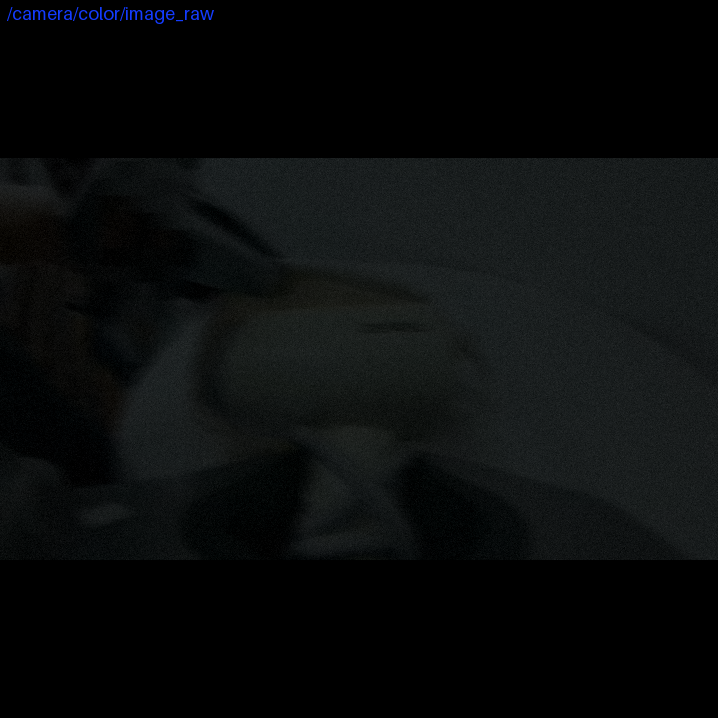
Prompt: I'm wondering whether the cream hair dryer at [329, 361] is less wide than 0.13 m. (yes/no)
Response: Yes.

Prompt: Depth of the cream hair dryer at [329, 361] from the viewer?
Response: I'd say 0.087 m.

